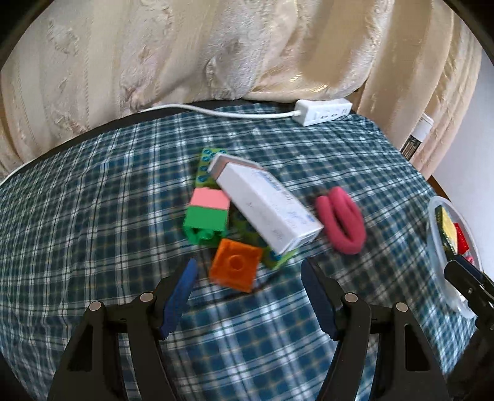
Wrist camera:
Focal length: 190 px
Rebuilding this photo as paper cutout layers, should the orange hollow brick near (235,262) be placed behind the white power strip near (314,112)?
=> No.
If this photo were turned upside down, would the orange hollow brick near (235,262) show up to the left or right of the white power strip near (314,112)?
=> Right.
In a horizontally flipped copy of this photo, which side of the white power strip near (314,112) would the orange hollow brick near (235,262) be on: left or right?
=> Right.
